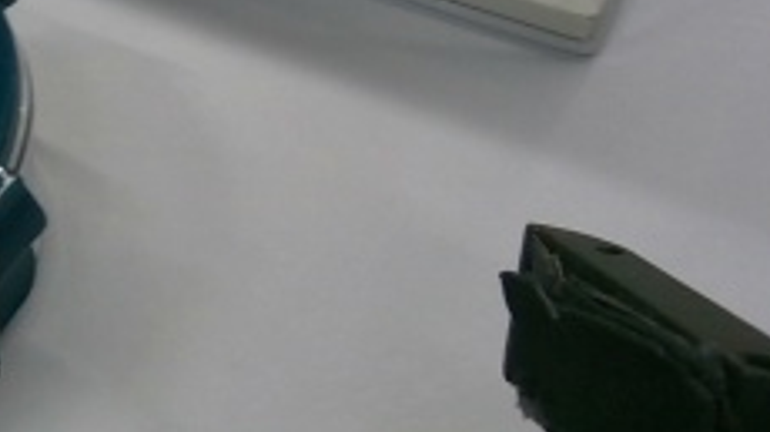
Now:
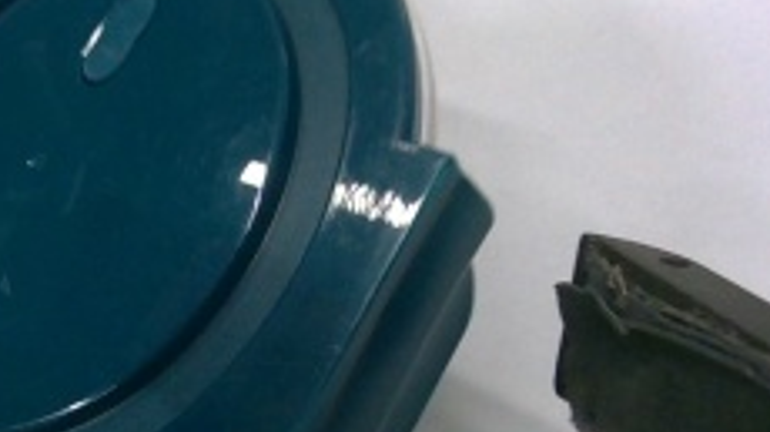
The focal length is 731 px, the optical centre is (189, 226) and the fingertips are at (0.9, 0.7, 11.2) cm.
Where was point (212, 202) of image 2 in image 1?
out of view
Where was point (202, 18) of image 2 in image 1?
out of view
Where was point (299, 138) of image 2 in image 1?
out of view
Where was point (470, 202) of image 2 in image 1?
[30, 209]
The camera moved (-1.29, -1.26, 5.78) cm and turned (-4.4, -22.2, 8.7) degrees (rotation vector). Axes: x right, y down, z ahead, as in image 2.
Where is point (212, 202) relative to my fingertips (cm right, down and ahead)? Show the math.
Same point in image 1: out of view, so can't triangulate
Estimated depth ≈ 11.7 cm
Right of the camera = (x − centre x) × depth ÷ focal length = (212 − 189) × 11.7 ÷ 731 = 0.4 cm
Down from the camera = (y − centre y) × depth ÷ focal length = (202 − 226) × 11.7 ÷ 731 = -0.4 cm
From the fingertips = (right, down, depth) − fingertips = (0.4, -0.4, 11.7) − (0.9, 0.7, 11.2) = (-0.5, -1.1, 0.5) cm
Would closing now pinch that exact spot? maybe
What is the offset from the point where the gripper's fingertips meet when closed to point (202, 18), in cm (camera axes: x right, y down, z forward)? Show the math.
Same point in image 1: out of view, so can't triangulate
Estimated depth ≈ 13.6 cm
Right of the camera = (x − centre x) × depth ÷ focal length = (202 − 189) × 13.6 ÷ 731 = 0.2 cm
Down from the camera = (y − centre y) × depth ÷ focal length = (18 − 226) × 13.6 ÷ 731 = -3.9 cm
From the fingertips = (right, down, depth) − fingertips = (0.2, -3.9, 13.6) − (0.9, 0.7, 11.2) = (-0.7, -4.6, 2.4) cm
Would closing now pinch that exact spot? no
